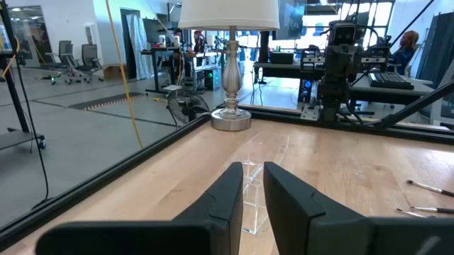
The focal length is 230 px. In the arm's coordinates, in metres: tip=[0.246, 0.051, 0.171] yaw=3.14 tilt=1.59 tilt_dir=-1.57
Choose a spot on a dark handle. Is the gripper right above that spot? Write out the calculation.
Dark handle: pixel (442, 210)
Spot straight below the gripper: below the picture
Error right in the picture ≈ 0.330 m
Error up in the picture ≈ 0.203 m
Picture right, in the arm's axes = (cos(yaw), sin(yaw)) = (cos(3.14), sin(3.14)) = (-1.000, 0.002)
Picture up, in the arm's axes = (-sin(yaw), cos(yaw)) = (-0.002, -1.000)
Move = error right * picture right + error up * picture up = 0.330 * (-1.000, 0.002) + 0.203 * (-0.002, -1.000) = (-0.330, -0.202) m
New position = tip + move = (0.246, 0.051) + (-0.330, -0.202) = (-0.084, -0.151) m
Length of the move = sqrt((-0.330)^2 + (-0.202)^2) = 0.387 m
Lined up (within 0.02 m)? 0.387 >= 0.02, so no
